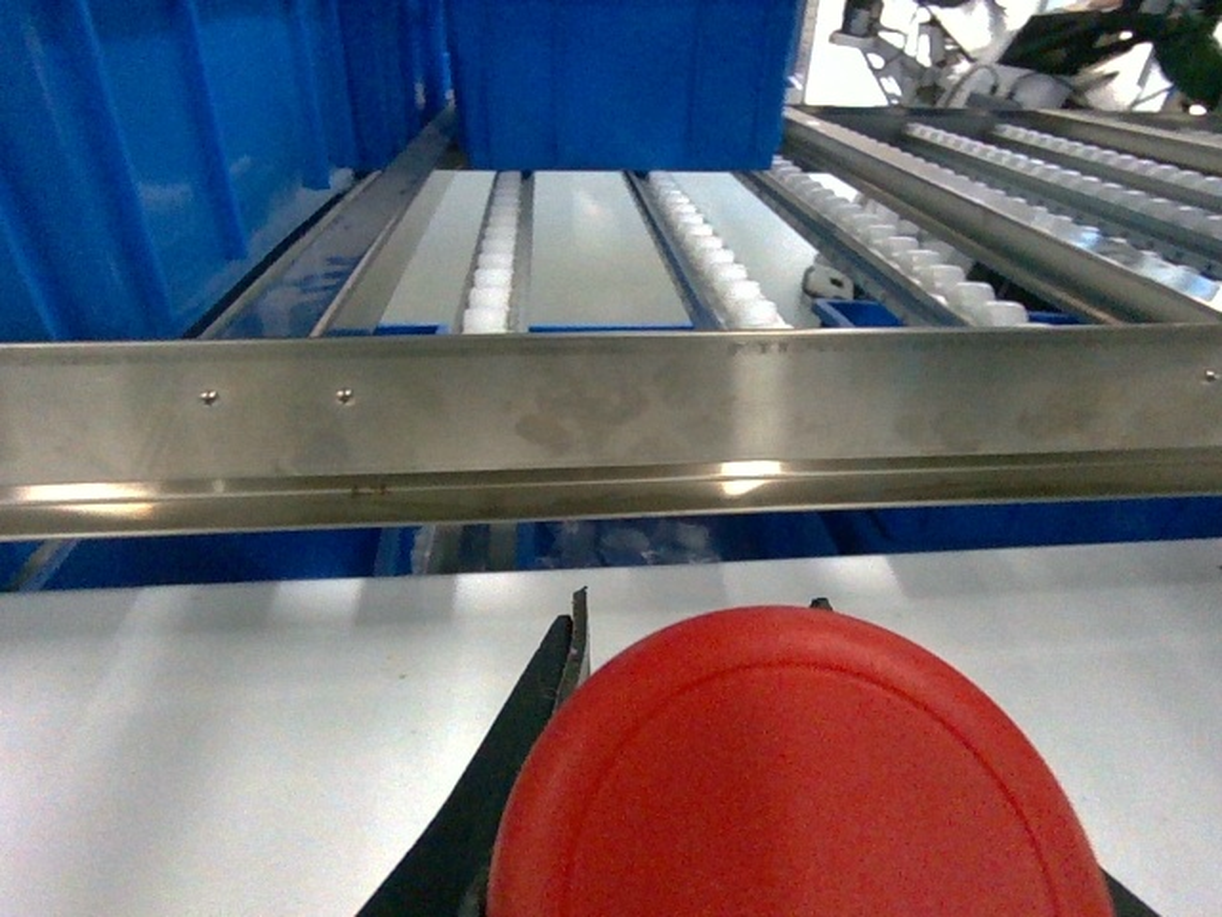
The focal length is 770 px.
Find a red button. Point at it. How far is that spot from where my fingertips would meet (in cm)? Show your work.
Where the fingertips would meet: at (696, 647), depth ≈ 10.0 cm
Red button: at (778, 763), depth ≈ 6.3 cm
Forward = object depth − fingertip depth = 6.3 − 10.0 = -3.7 cm
Right of the fingertips ≈ 0.3 cm
Down from the fingertips ≈ 0.1 cm
Straight-line distance = √(forward² + right² + down²) = √((-3.7)² + 0.3² + 0.1²) = 3.7 cm
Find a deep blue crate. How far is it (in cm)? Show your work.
Location: (566, 85)
Opposite edges: (455, 85), (783, 85)
Span in pixels = 783 − 455 = 328 px
True span ≈ 31.5 cm
Distance from the camera = focal length × true span ÷ span in pixels = 770 × 31.5 ÷ 328 = 73.9 cm
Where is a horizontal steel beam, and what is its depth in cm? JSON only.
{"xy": [340, 430], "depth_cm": 33.9}
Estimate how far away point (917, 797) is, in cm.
6.7
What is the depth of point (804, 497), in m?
0.386
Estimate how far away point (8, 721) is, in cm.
37.5
